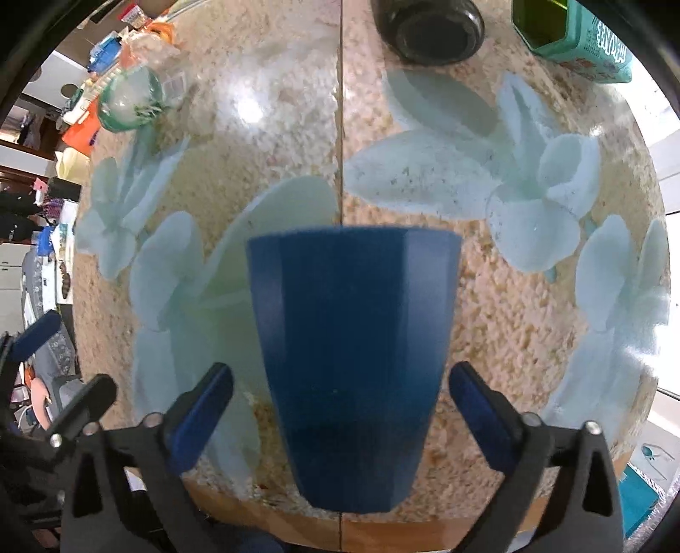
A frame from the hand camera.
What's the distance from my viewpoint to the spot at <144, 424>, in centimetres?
6.1 centimetres

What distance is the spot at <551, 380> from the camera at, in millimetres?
124 millimetres

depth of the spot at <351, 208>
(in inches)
5.8 inches

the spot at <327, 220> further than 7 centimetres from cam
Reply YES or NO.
YES

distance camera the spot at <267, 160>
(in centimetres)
15.7 centimetres

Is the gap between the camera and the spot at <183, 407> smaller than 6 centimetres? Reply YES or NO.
NO

